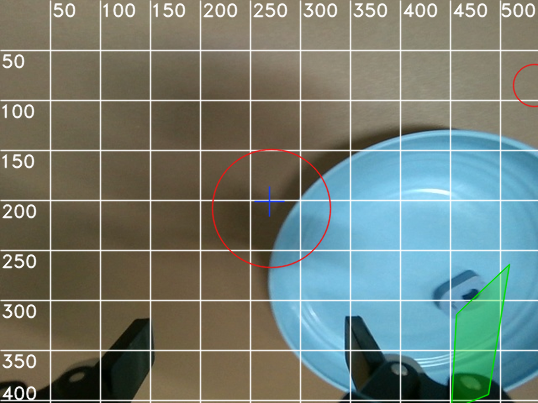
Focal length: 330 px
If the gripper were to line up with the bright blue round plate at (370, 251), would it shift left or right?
Right

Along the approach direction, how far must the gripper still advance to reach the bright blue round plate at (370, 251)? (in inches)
2.2 in

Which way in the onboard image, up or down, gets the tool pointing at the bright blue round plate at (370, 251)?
Up

